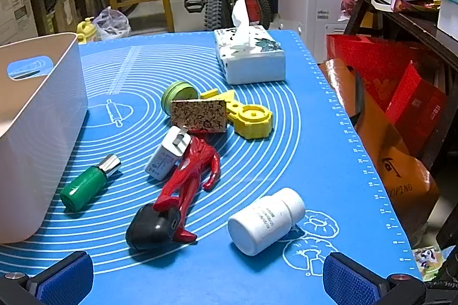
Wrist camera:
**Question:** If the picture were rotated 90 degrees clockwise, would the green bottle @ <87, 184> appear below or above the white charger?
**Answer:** Above

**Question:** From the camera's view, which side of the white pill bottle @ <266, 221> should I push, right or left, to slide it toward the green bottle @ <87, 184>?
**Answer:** Right

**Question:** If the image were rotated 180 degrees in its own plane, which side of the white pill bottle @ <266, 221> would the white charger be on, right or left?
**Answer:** Right

